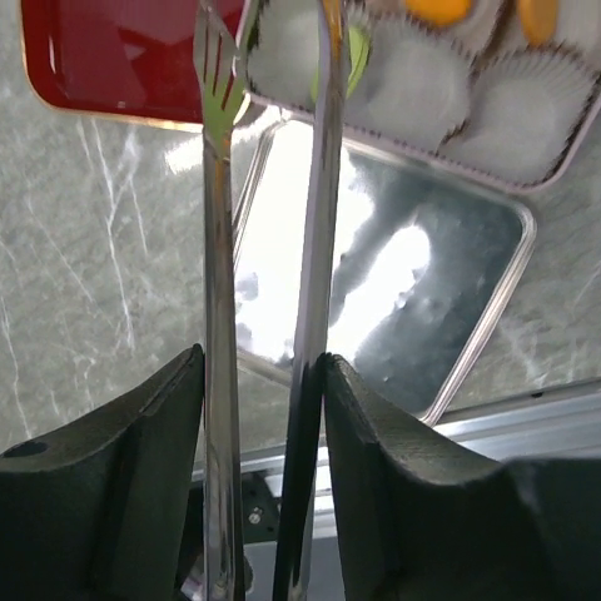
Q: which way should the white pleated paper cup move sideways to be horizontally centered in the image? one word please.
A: left
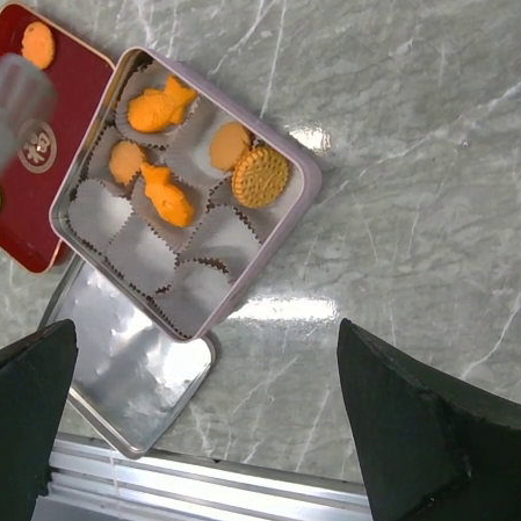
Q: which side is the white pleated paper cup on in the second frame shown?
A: left
